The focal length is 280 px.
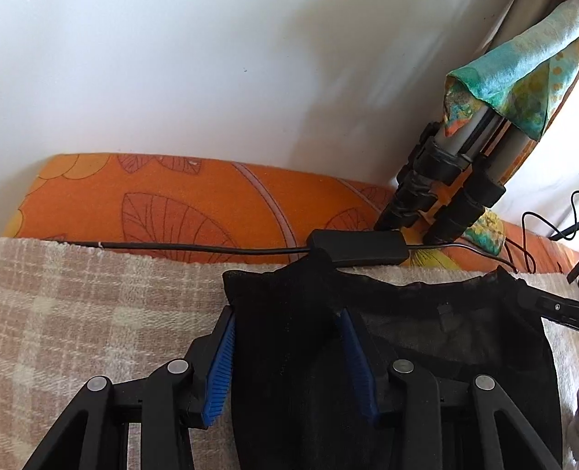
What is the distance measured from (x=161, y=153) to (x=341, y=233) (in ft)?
0.455

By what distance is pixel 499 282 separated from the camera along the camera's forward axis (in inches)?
7.33

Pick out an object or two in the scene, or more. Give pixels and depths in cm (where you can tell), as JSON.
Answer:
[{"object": "beige checked blanket", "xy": [81, 302], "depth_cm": 10.3}, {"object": "colourful scarf", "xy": [516, 92]}, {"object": "black garment", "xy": [286, 393], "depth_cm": 10.6}, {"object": "black cable", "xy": [187, 247]}, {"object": "small black box", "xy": [358, 247], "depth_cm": 16.4}, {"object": "folded tripod", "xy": [457, 165], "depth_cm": 13.8}]

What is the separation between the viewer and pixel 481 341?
154 millimetres

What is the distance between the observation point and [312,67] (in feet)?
0.485

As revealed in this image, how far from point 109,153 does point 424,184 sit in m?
0.217

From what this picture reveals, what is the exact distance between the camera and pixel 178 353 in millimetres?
106

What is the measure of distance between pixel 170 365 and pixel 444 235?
192 millimetres

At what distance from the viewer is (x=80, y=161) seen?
16.1 centimetres

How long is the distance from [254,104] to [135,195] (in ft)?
0.309

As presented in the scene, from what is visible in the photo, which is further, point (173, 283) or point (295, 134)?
point (295, 134)

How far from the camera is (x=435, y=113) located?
177 millimetres

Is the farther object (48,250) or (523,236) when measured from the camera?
(523,236)

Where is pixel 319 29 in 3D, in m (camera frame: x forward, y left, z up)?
(0.128, -0.017, 0.116)

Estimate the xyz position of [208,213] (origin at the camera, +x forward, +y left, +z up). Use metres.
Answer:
(0.164, 0.049, 0.013)

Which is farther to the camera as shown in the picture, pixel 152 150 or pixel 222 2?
pixel 152 150

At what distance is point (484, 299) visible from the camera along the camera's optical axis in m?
0.175

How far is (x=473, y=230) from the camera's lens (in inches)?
8.67
